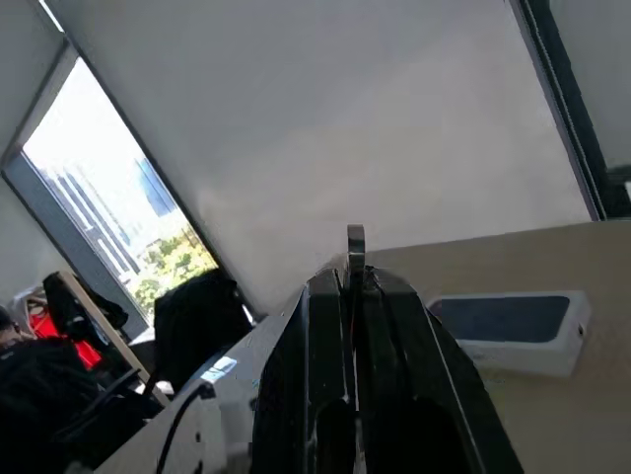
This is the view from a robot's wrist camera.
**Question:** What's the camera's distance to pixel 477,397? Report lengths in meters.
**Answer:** about 0.060 m

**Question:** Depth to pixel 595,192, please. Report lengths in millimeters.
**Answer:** about 684 mm

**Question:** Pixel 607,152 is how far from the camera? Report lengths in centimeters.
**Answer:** about 65.3 cm

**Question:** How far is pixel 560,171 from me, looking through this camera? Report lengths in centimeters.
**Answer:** about 72.6 cm

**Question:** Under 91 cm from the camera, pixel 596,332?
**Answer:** yep

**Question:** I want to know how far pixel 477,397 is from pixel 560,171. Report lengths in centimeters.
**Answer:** about 80.8 cm

